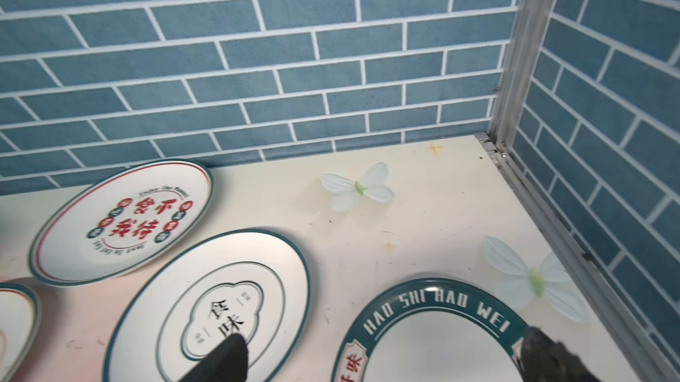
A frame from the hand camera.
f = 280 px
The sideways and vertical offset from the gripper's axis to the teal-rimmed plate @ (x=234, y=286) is 154 millimetres to the left and 139 millimetres down.
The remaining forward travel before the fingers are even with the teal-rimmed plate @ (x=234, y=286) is 163 millimetres.
